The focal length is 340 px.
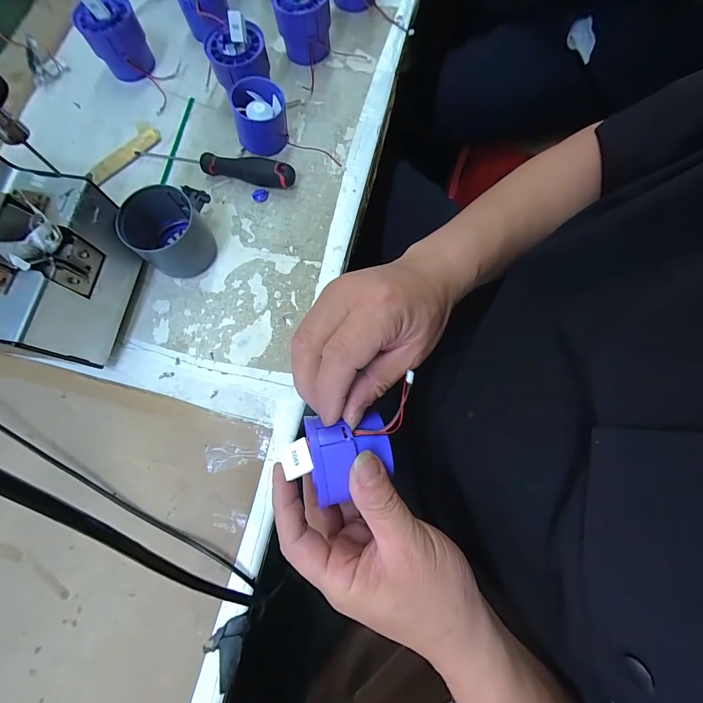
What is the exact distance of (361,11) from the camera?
1.234 feet

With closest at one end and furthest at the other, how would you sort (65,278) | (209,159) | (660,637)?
(660,637) → (65,278) → (209,159)

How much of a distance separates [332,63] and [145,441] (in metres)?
0.418

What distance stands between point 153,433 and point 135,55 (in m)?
0.387

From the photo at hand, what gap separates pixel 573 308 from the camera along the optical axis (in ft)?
0.697

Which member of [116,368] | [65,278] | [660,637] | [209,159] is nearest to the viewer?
[660,637]

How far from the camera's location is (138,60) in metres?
0.354

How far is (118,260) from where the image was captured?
0.902 feet

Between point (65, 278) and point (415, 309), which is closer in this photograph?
point (415, 309)

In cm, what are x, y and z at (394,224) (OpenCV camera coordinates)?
(6.6, -19.6, 52.1)

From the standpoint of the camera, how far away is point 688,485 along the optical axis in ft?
0.479

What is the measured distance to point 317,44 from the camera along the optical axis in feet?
1.134

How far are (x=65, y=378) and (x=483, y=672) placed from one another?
0.359 m

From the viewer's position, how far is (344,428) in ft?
0.665

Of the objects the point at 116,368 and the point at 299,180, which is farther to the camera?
the point at 299,180

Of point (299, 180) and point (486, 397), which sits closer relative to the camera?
point (486, 397)

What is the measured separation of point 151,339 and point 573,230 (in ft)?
1.105

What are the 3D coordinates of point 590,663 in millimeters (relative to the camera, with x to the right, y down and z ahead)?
(125, 163, 176)

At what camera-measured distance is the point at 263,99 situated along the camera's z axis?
32.3 centimetres

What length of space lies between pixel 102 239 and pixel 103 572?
0.813 feet

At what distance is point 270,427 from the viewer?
0.896 ft

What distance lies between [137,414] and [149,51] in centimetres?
38.2

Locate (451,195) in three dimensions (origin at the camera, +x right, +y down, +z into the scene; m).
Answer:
(0.283, -0.441, 0.949)
